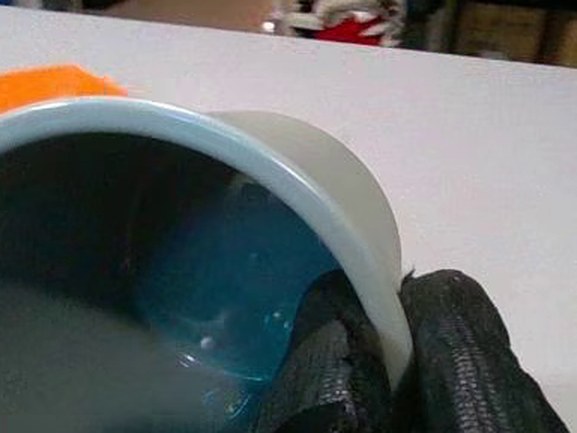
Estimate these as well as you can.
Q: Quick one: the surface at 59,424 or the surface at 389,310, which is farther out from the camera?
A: the surface at 59,424
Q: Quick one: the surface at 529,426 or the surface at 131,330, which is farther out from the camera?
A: the surface at 131,330
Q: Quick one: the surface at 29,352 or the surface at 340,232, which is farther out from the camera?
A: the surface at 29,352
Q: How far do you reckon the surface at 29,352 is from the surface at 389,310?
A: 3.0 in
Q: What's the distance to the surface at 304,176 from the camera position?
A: 2.8 in
